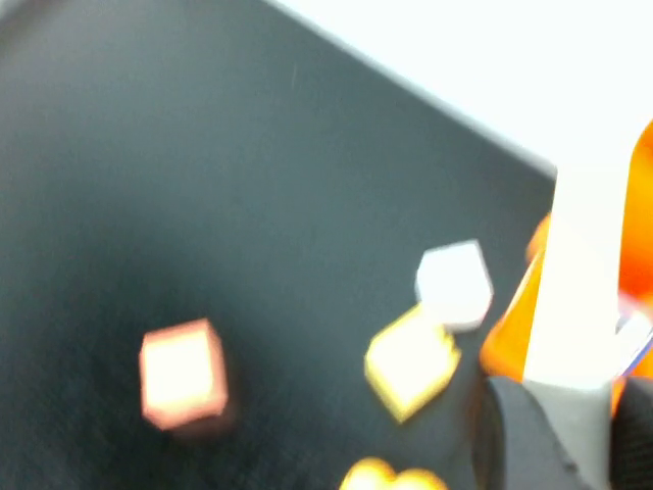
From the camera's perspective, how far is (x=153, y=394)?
338mm

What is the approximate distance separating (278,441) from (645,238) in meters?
0.219

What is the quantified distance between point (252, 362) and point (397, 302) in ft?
0.319

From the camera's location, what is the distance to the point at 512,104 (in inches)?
17.23

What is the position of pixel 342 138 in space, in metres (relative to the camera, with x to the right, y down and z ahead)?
(0.013, -0.086, 0.445)

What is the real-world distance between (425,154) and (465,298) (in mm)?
119

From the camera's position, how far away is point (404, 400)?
34.7cm

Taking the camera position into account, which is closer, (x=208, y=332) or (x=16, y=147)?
(x=208, y=332)

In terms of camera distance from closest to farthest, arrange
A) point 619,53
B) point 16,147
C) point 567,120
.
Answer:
point 619,53, point 567,120, point 16,147

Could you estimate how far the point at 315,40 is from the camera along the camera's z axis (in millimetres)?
487

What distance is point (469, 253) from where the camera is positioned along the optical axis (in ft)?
1.309

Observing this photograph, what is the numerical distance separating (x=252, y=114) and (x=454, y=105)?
149 millimetres

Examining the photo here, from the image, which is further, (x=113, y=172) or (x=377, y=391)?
(x=113, y=172)

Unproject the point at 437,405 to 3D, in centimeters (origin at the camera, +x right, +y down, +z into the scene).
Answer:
(6.6, 8.6, 36.2)

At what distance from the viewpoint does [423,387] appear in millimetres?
349

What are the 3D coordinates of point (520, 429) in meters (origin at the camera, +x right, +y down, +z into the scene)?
(0.029, 0.026, 0.093)

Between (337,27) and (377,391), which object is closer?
(377,391)

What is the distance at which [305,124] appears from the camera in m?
0.453

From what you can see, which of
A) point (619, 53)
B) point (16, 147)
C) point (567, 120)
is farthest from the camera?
point (16, 147)

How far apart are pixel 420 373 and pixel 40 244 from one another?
0.267 metres

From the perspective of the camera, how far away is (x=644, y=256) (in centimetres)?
27.8

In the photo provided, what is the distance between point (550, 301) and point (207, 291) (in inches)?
11.76

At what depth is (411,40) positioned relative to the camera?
45.7 cm
